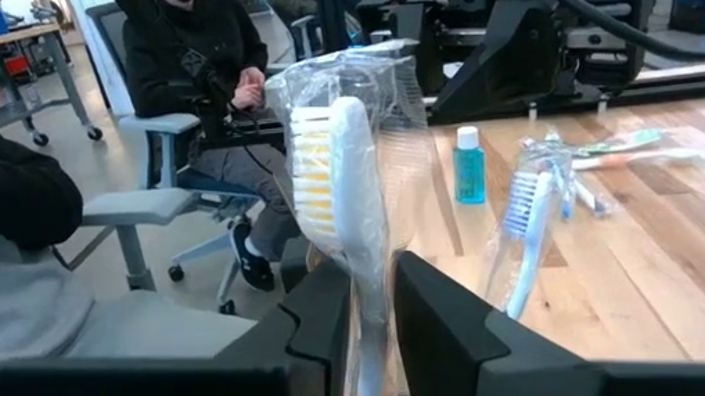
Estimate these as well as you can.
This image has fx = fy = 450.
Input: The wrapped toothbrush near (342, 204) is how far from the camera?
Output: 8.8 cm
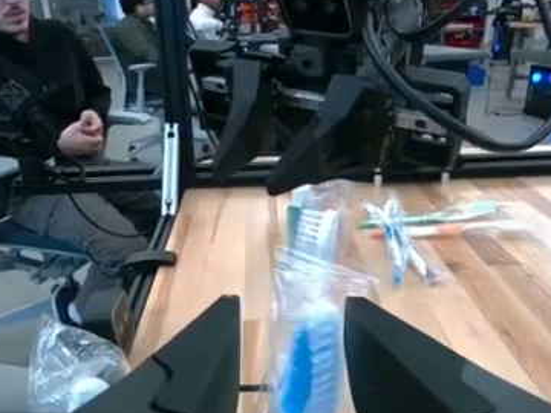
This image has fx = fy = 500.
Input: The person near (23, 94) is how far from the camera?
Output: 74.3 cm
